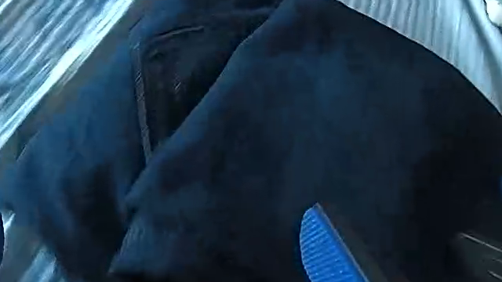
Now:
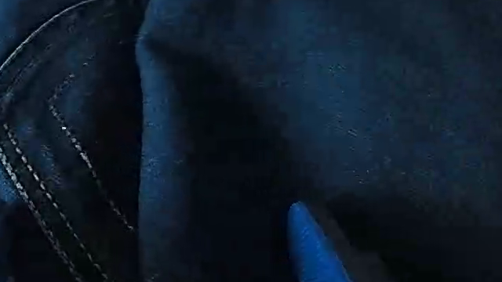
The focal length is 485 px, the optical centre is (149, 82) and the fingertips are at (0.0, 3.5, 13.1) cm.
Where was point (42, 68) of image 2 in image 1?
[180, 48]
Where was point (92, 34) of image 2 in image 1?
[216, 44]
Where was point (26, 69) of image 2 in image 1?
[171, 44]
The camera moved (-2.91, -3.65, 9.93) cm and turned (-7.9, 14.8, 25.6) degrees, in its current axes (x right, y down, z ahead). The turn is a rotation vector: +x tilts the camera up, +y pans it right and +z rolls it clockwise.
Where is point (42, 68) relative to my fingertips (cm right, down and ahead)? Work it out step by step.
Same point in image 1: (180, 48)
Lens distortion: small
Corrected for the turn = (180, 48) rotated by (7.9, -14.8, -25.6) degrees = (23, -2)
Parallax in y = -2 − 68 = -70 px
Pixels from centre = -2 − 82 = -84 px
Depth = (focal length × move down − pixels from centre × move ahead) / parallax = (485 × (-3.65) − (-84) × 9.93) / (-70) = (-1770.25 − (-834.12)) / (-70) = -936.13 / (-70) = 13.4 cm
Right of the camera = (x − centre x) × depth / focal length = (42 − 149) × 13.4 / 485 = -3.0 cm
Down from the camera = (y − centre y) × depth / focal length = (68 − 82) × 13.4 / 485 = -0.4 cm
From the fingertips = (right, down, depth) − fingertips = (-3.0, -0.4, 13.4) − (0.0, 3.5, 13.1) = (-3.0, -3.9, 0.3) cm
Is that point where the fingertips would close? no
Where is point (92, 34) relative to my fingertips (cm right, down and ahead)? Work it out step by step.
Same point in image 1: (216, 44)
Lens distortion: small
Corrected for the turn = (216, 44) rotated by (7.9, -14.8, -25.6) degrees = (55, -21)
Parallax in y = -21 − 34 = -55 px
Pixels from centre = -21 − 82 = -103 px
Depth = (focal length × move down − pixels from centre × move ahead) / parallax = (485 × (-3.65) − (-103) × 9.93) / (-55) = (-1770.25 − (-1022.79)) / (-55) = -747.46 / (-55) = 13.6 cm
Right of the camera = (x − centre x) × depth / focal length = (92 − 149) × 13.6 / 485 = -1.6 cm
Down from the camera = (y − centre y) × depth / focal length = (34 − 82) × 13.6 / 485 = -1.3 cm
From the fingertips = (right, down, depth) − fingertips = (-1.6, -1.3, 13.6) − (0.0, 3.5, 13.1) = (-1.6, -4.8, 0.5) cm
Is that point where the fingertips would close? no
